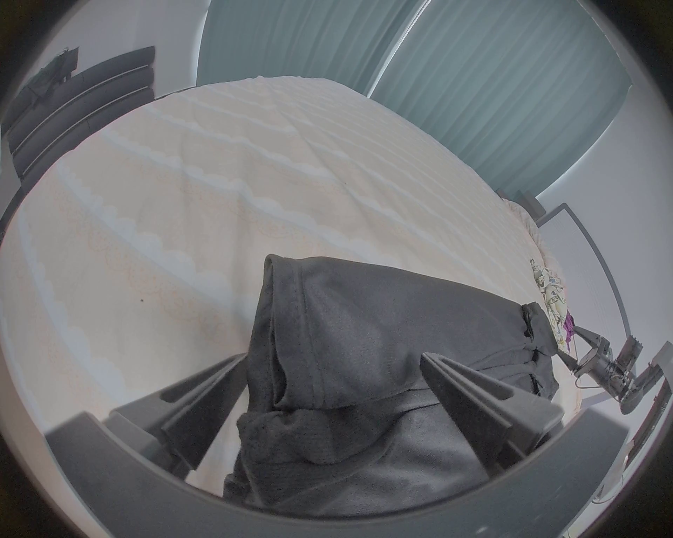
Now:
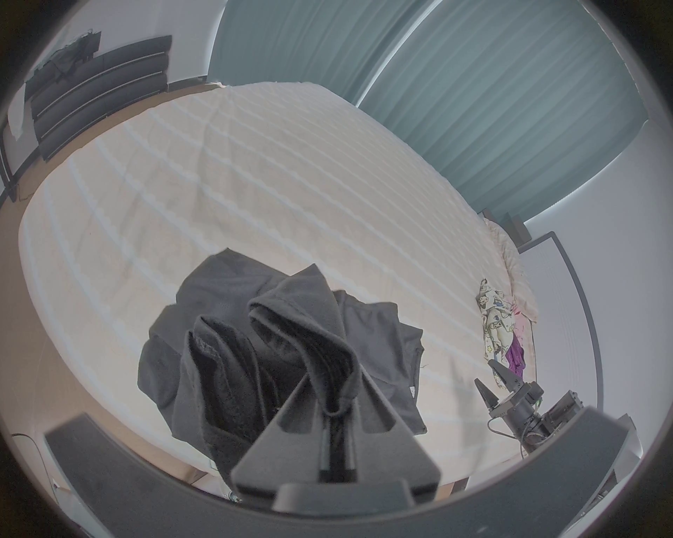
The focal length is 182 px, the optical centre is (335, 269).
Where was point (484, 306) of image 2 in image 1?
[542, 284]
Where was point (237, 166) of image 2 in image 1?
[358, 163]
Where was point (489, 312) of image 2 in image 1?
[546, 289]
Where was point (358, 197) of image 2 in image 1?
[453, 197]
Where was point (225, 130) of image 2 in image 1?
[303, 119]
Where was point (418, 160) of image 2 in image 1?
[446, 151]
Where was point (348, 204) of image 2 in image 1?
[454, 205]
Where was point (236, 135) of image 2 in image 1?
[320, 124]
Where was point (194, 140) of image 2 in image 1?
[275, 126]
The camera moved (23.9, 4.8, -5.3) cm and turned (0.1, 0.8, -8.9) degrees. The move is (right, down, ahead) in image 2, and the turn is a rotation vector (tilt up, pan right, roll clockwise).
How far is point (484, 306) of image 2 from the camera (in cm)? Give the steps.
In image 1: (542, 284)
Lens distortion: too large to triangulate
Depth ≈ 49.2 cm
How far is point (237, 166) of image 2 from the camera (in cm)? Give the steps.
In image 1: (358, 163)
Lens distortion: too large to triangulate
Depth ≈ 29.3 cm
